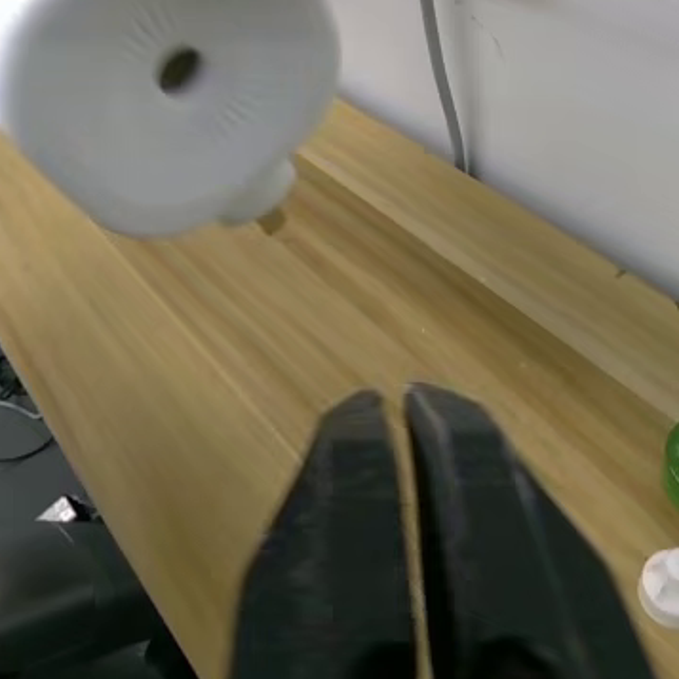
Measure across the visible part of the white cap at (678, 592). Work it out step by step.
Actual span ≈ 3.1 cm
Endpoints: (678, 548), (678, 628)
Span in pixels = 628 − 548 = 80 px
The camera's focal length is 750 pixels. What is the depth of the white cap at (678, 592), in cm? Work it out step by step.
Distance = focal length × actual span / span in pixels = 750 × 3.1 / 80 = 29.1 cm
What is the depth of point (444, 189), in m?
0.45
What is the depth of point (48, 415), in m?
0.42
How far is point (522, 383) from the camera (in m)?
0.36
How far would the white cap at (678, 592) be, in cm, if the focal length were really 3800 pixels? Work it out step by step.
Distance = focal length × actual span / span in pixels = 3800 × 3.1 / 80 = 147.2 cm
